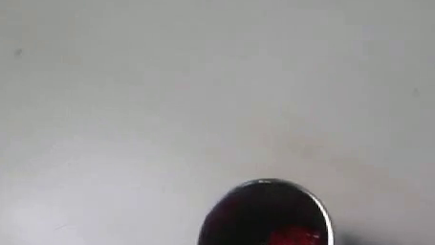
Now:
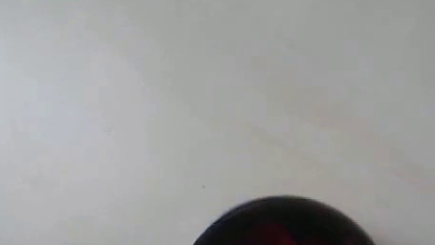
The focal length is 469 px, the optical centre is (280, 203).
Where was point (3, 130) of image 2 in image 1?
[99, 200]
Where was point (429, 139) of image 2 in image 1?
[382, 153]
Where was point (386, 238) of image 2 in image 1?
[362, 225]
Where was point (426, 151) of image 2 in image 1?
[381, 161]
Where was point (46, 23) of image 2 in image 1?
[122, 130]
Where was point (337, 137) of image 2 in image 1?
[317, 163]
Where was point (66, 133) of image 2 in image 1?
[138, 195]
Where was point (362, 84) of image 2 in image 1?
[330, 127]
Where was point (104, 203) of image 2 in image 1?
[165, 235]
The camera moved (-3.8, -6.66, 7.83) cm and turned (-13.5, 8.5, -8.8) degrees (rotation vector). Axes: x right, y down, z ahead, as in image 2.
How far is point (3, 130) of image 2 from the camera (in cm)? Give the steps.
Match in image 1: (99, 200)
Lens distortion: small
Without the rotation = (99, 200) rotated by (13.5, -8.5, 8.8) degrees = (16, 46)
Disparity in y = 46 − 130 = -84 px
Pixels from centre = 46 − 203 = -157 px
Depth = (focal length × move down − pixels from centre × move ahead) / disparity = (469 × (-6.66) − (-157) × 7.83) / (-84) = (-3123.54 − (-1229.31)) / (-84) = -1894.23 / (-84) = 22.6 cm
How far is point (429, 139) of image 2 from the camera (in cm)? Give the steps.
Match in image 1: (382, 153)
Lens distortion: small
Without the rotation = (382, 153) rotated by (13.5, -8.5, 8.8) degrees = (329, 51)
Disparity in x = 329 − 429 = -100 px
Pixels from centre = 329 − 280 = 49 px
Depth = (focal length × move right − pixels from centre × move ahead) / disparity = (469 × (-3.8) − 49 × 7.83) / (-100) = (-1782.2 − 383.67) / (-100) = -2165.87 / (-100) = 21.7 cm
